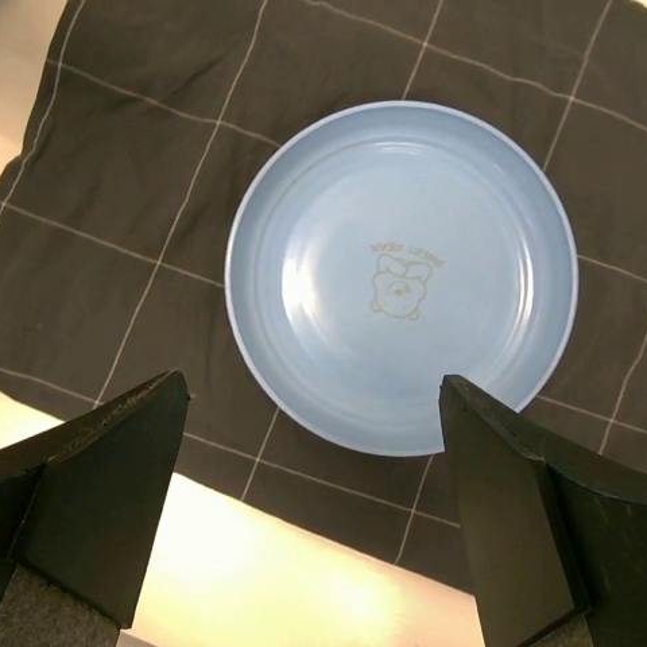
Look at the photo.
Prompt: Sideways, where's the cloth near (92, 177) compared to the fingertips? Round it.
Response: 14 centimeters to the left

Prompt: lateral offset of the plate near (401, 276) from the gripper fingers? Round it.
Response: 5 centimeters to the right

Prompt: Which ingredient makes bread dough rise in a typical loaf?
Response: Yeast

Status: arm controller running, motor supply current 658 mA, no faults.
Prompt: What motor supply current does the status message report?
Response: The motor supply current is reported as 658 mA.

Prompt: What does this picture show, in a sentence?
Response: It shows a light blue plate with a bear design on a dark checked cloth, seen from above between two dark gripper fingers.

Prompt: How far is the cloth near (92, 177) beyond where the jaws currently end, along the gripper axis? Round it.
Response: 18 centimeters

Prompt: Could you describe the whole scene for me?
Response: A round light blue plate with a small bear drawing in its center sits on a dark cloth with a grid of pale lines. The cloth lies on a light, shiny surface that shows along the bottom. Two dark gripper fingers reach in from the lower left and lower right.

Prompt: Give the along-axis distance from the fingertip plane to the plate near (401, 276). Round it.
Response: 14 centimeters

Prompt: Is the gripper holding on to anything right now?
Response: No, it looks empty.

